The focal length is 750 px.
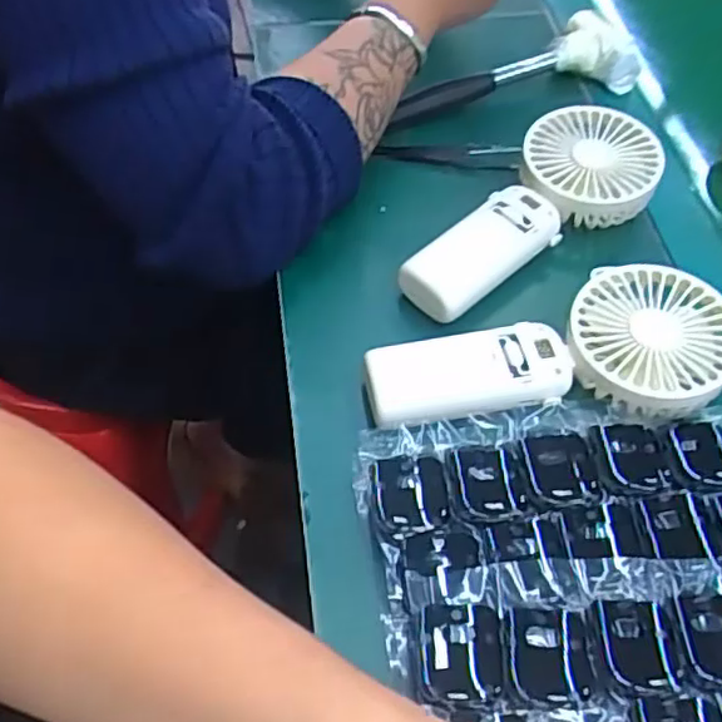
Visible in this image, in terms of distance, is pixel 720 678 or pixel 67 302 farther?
pixel 67 302

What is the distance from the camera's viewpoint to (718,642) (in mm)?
321

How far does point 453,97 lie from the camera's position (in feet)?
1.806

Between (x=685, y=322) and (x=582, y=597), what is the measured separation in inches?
6.67

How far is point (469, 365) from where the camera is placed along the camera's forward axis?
397 millimetres

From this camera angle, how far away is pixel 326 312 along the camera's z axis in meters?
0.526

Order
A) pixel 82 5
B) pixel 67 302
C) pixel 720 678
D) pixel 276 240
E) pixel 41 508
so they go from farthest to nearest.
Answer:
pixel 82 5
pixel 67 302
pixel 276 240
pixel 720 678
pixel 41 508

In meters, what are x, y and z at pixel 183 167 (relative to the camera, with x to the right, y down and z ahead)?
(-0.103, -0.112, 0.436)

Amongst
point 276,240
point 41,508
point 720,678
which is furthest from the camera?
point 276,240

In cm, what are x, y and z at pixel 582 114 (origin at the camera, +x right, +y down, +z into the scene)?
(14.8, -16.5, 50.2)

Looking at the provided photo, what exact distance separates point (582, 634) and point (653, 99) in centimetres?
47.8

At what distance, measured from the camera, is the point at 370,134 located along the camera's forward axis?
0.467 meters

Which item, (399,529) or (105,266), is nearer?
(399,529)

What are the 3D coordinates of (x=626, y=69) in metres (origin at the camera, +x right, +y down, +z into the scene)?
(0.199, -0.219, 0.564)

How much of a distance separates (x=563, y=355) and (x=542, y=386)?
0.085 feet

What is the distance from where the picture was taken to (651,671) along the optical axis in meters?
0.310

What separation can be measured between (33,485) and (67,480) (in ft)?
0.041

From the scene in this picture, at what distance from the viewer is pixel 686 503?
35.9 centimetres

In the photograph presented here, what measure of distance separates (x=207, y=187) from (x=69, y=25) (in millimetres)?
260

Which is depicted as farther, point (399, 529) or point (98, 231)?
point (98, 231)

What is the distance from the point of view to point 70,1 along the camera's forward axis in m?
0.563

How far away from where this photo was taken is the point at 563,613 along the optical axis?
32.3 centimetres

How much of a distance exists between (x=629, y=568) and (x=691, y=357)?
12.7 cm
